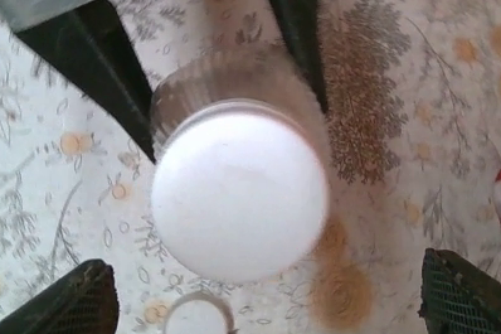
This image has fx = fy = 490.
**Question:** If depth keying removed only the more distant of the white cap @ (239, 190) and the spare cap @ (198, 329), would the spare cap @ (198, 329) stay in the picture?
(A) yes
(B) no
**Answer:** (B)

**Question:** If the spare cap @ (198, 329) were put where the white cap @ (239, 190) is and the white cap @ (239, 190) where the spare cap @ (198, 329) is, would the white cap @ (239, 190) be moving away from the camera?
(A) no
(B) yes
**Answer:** (B)

